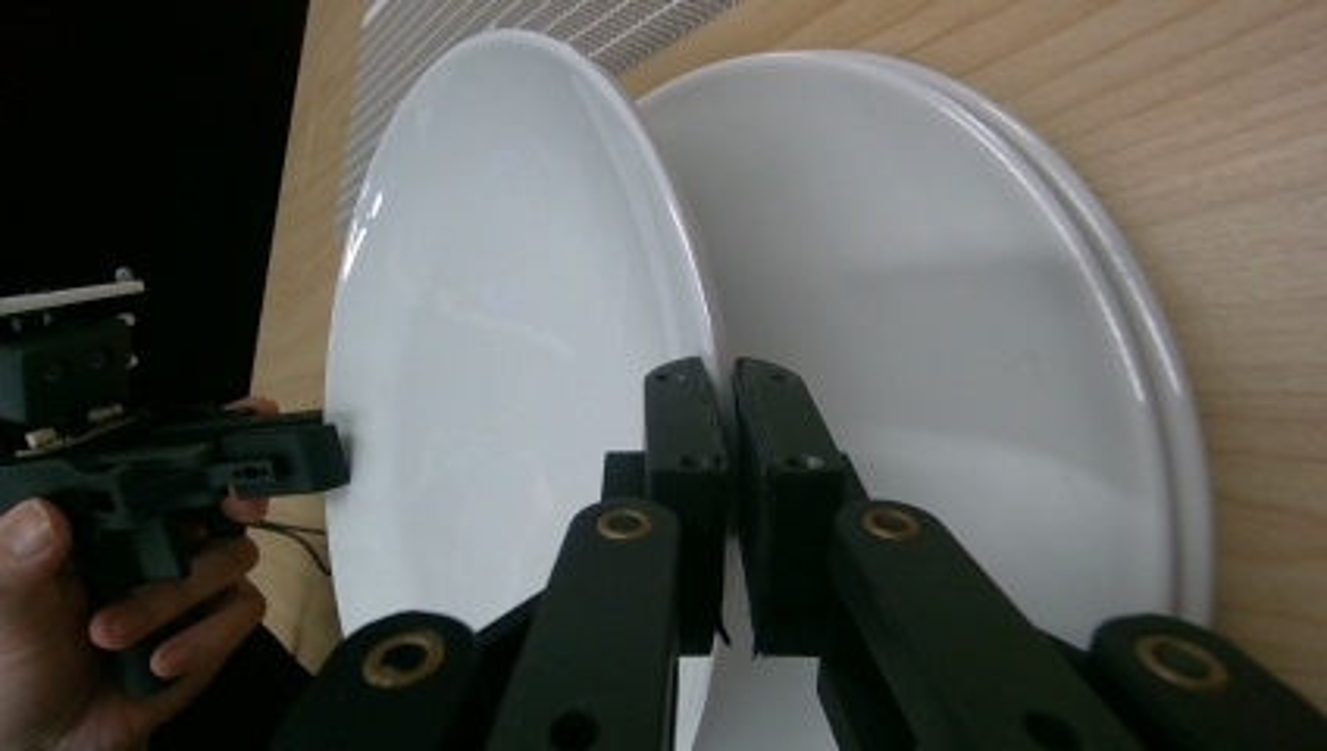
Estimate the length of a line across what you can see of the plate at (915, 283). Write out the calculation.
True size ≈ 13.7 cm
Edge pixels: (702, 69), (1203, 581)
Apparent size = √((1203 - 702)² + (581 - 69)²) = 716 px
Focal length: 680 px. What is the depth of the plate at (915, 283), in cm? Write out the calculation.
Distance = focal length · true size / apparent size = 680 · 13.7 / 716 = 13.0 cm
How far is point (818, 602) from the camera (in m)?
0.077
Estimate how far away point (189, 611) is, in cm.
26.2
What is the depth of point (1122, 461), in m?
0.093
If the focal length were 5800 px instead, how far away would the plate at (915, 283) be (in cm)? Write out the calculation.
Distance = focal length · true size / apparent size = 5800 · 13.7 / 716 = 111.0 cm
